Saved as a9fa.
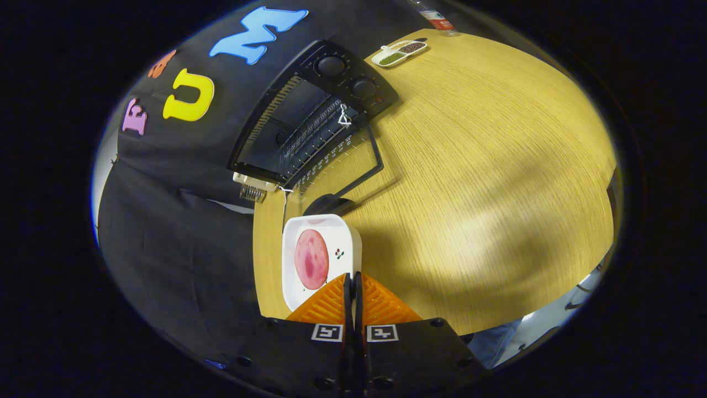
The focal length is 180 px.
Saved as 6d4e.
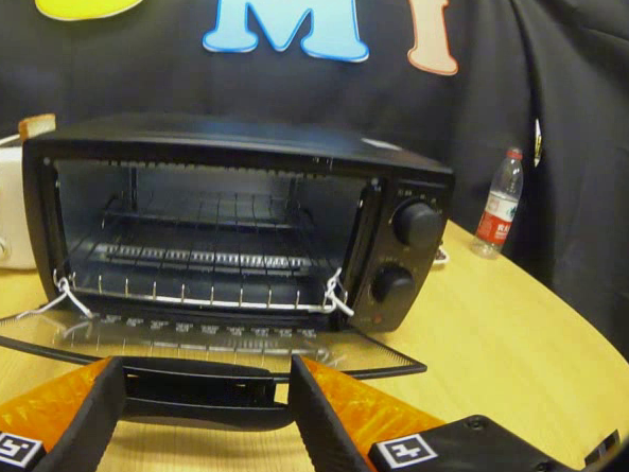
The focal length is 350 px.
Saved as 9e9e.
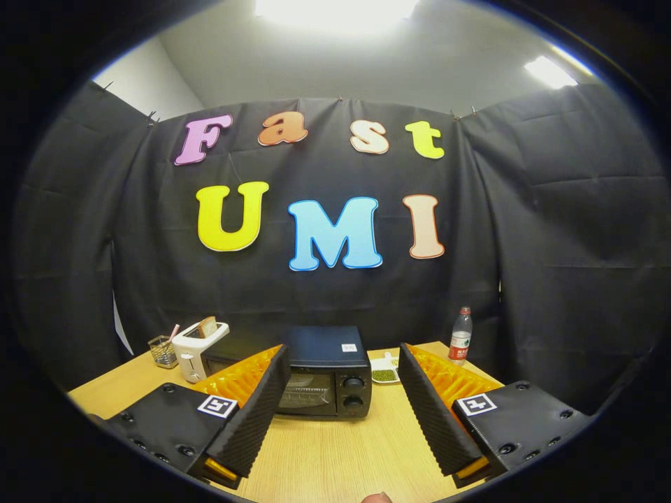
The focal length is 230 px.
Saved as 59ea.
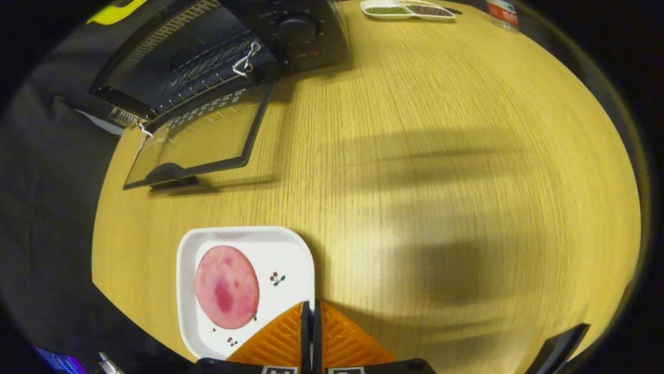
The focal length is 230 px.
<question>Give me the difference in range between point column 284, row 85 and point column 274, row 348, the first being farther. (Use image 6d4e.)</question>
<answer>around 36.9cm</answer>
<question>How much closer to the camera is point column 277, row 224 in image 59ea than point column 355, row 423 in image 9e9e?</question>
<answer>15.4cm</answer>
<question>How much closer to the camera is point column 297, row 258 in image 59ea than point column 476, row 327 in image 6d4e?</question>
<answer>21.1cm</answer>
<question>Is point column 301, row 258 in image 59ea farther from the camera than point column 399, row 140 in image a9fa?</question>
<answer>no</answer>
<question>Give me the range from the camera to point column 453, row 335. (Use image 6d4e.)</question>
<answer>around 35.2cm</answer>
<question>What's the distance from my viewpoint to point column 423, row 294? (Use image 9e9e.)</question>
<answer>around 88.2cm</answer>
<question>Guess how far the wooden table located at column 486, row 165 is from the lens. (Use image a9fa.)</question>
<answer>around 16.2cm</answer>
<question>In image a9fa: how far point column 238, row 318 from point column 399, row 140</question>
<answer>around 98.7cm</answer>
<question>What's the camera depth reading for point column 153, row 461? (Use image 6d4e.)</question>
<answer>around 16.2cm</answer>
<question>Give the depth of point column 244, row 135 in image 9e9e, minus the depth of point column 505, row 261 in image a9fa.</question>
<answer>81.1cm</answer>
